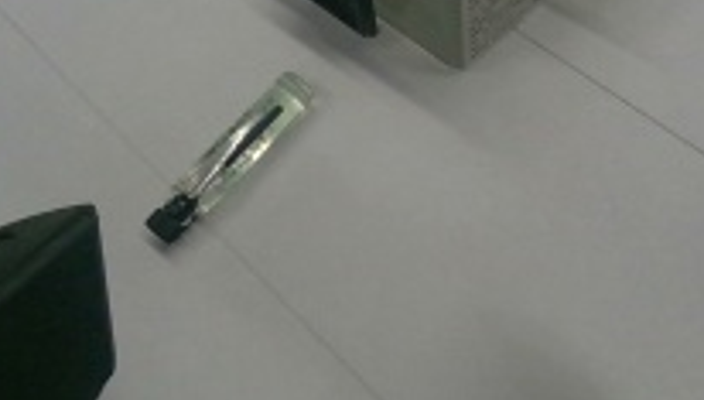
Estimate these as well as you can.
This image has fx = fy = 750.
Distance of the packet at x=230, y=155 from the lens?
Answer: Roughly 18.8 cm.
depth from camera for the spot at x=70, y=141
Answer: Roughly 20.3 cm.
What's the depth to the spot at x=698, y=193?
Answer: Roughly 16.5 cm.
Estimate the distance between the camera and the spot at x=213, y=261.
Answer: Roughly 17.8 cm.
